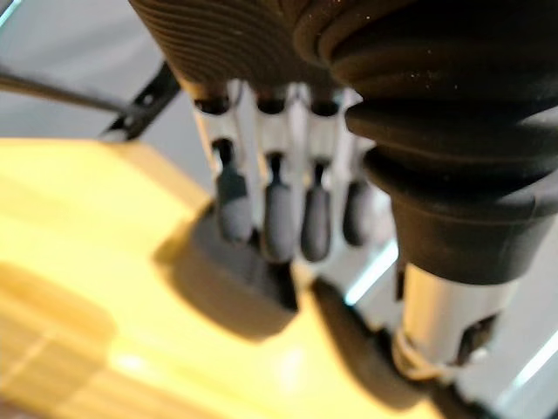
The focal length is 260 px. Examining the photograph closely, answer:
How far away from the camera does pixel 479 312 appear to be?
0.294 feet

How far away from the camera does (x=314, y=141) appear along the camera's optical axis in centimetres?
12.9

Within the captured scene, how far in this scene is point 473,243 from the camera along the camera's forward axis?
0.063 metres

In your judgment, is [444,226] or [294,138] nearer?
[444,226]

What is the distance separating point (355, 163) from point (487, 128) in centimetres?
9.5

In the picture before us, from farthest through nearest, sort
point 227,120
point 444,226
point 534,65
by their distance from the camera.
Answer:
point 227,120, point 444,226, point 534,65

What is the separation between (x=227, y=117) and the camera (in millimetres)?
103

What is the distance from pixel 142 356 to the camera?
13.6 cm

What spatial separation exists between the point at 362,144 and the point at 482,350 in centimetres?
11.2

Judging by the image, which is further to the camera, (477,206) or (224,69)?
(224,69)

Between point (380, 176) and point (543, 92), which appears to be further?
point (380, 176)

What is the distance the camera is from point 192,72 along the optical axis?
0.088 meters

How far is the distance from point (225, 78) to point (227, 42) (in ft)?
0.054

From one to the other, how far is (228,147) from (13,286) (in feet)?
0.359

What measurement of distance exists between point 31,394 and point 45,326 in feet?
0.110

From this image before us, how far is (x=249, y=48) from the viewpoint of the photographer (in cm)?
7.7

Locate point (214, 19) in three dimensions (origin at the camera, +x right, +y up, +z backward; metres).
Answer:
(-0.019, 0.050, -0.067)

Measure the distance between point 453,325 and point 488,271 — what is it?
53 mm

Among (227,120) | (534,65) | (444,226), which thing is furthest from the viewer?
(227,120)

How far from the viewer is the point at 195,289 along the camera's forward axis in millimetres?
211

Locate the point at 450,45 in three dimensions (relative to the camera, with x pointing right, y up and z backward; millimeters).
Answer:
(25, 26, -40)

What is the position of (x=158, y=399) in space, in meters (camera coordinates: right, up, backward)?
(-0.065, -0.092, -0.133)

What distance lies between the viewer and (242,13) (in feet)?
0.213
